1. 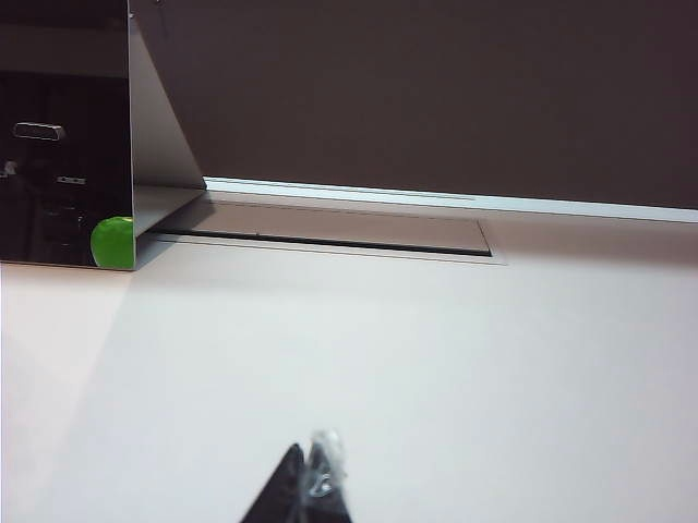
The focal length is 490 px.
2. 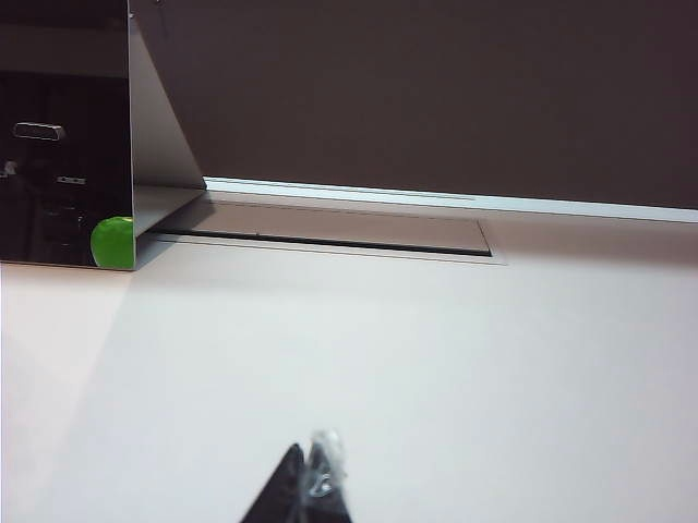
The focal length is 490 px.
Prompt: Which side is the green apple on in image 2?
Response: left

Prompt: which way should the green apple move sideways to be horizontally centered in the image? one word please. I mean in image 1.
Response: right

